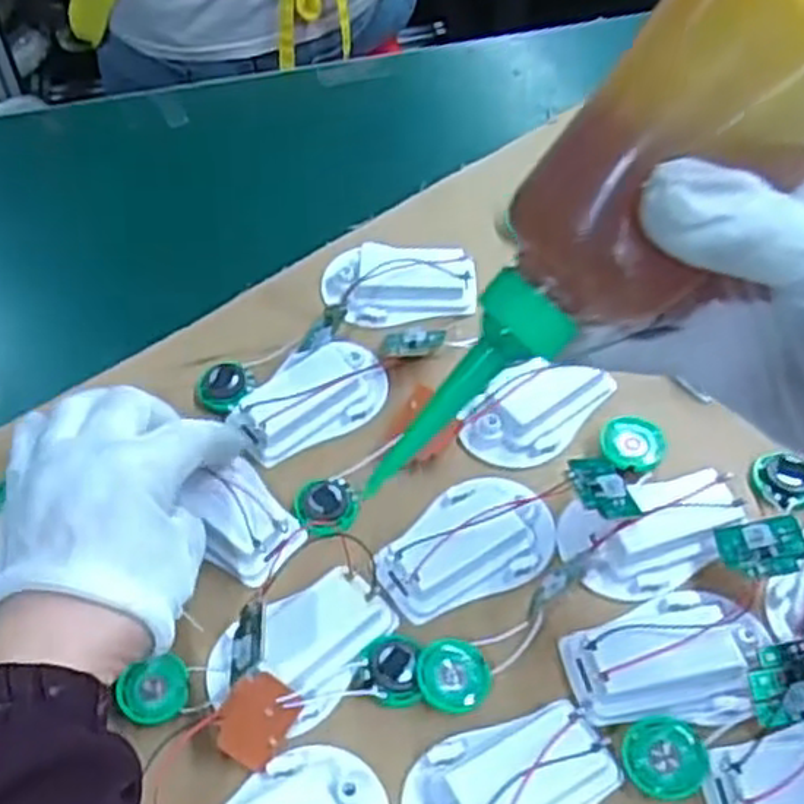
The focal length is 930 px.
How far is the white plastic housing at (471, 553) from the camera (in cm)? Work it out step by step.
Edge pixels: (376, 579), (550, 511)
Actual span ≈ 8.2 cm
Apparent span = √((550 - 376)² + (579 - 511)²) = 187 px
Depth = focal length × actual span / apparent span = 930 × 8.2 / 187 = 40.8 cm
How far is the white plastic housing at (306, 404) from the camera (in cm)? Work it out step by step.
Edge pixels: (252, 450), (388, 382)
Actual span ≈ 7.5 cm
Apparent span = √((388 - 252)² + (450 - 382)²) = 152 px
Depth = focal length × actual span / apparent span = 930 × 7.5 / 152 = 45.9 cm
